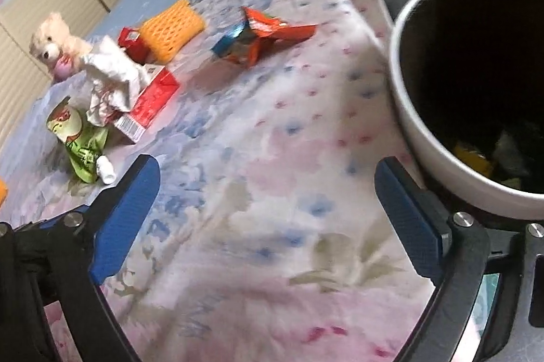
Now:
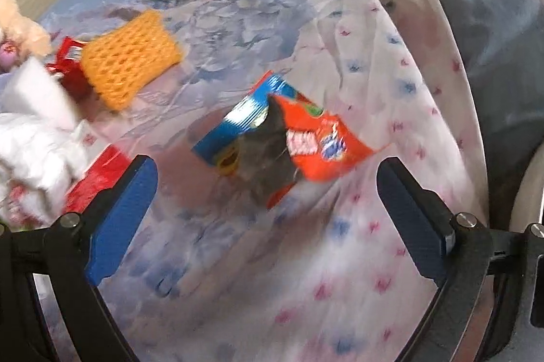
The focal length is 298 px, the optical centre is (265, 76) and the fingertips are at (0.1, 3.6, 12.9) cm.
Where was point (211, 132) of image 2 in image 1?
[220, 41]
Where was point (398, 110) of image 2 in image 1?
[325, 16]
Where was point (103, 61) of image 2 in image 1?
[155, 29]
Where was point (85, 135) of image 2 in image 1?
[148, 69]
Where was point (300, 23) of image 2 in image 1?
out of view
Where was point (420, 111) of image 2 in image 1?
[337, 14]
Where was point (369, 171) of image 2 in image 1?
[305, 44]
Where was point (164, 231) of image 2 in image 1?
[197, 105]
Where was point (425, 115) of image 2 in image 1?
[340, 14]
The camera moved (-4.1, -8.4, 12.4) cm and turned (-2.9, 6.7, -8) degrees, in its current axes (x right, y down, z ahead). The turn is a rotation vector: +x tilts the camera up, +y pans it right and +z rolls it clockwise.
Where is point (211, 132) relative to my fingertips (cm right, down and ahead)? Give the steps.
In image 1: (220, 41)
Lens distortion: small
Without the rotation = (220, 41) rotated by (2.9, -6.7, 8) degrees = (190, 16)
Parallax in y = 16 − 132 = -116 px
Pixels from centre = 16 − 76 = -60 px
Depth = (focal length × move down − pixels from centre × move ahead) / parallax = (298 × (-8.4) − (-60) × 12.4) / (-116) = (-2503.2 − (-744)) / (-116) = -1759.2 / (-116) = 15.2 cm
Right of the camera ≈ -2.8 cm
Down from the camera ≈ 3.0 cm
Offset = (right, down, depth) − fingertips = (-2.8, 3.0, 15.2) − (0.1, 3.6, 12.9) = (-2.9, -0.6, 2.3) cm
Would closing now pinch that exact spot? no
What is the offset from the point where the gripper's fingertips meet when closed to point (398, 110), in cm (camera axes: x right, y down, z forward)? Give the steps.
In image 1: (325, 16)
Lens distortion: small
Without the rotation = (325, 16) rotated by (2.9, -6.7, 8) degrees = (299, 8)
Parallax in y = 8 − 110 = -102 px
Pixels from centre = 8 − 76 = -68 px
Depth = (focal length × move down − pixels from centre × move ahead) / parallax = (298 × (-8.4) − (-68) × 12.4) / (-102) = (-2503.2 − (-843.2)) / (-102) = -1660 / (-102) = 16.3 cm
Right of the camera ≈ 7.9 cm
Down from the camera ≈ 2.0 cm
Offset = (right, down, depth) − fingertips = (7.9, 2.0, 16.3) − (0.1, 3.6, 12.9) = (7.8, -1.6, 3.4) cm
Would closing now pinch that exact spot? no
